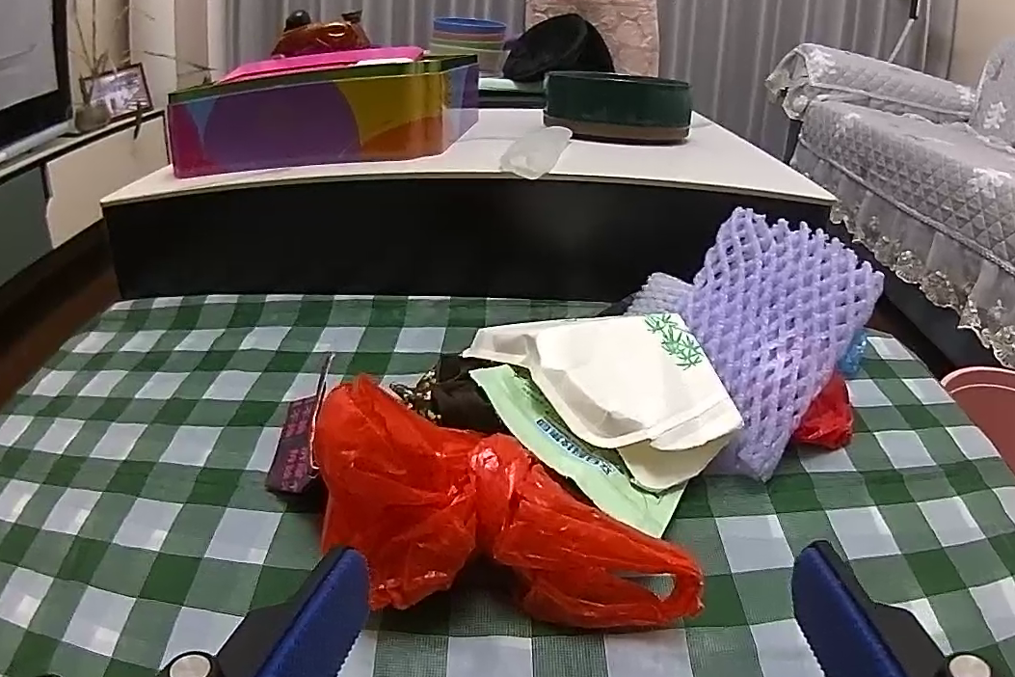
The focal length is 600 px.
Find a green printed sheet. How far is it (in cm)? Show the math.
Location: (574, 448)
Endpoints: (470, 376), (672, 517)
Span in the image = √((672 − 470)² + (517 − 376)²) = 246 px
Physical span ≈ 10.1 cm
Depth = focal length × physical span ÷ span in the image = 600 × 10.1 ÷ 246 = 24.6 cm
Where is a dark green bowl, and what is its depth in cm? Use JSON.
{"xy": [618, 106], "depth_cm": 48.1}
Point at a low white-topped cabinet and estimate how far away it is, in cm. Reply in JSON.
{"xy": [468, 174], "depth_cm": 37.8}
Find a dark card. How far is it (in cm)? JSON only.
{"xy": [295, 444], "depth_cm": 25.9}
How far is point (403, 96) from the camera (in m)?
0.38
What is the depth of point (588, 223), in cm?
40.0
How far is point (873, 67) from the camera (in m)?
1.50
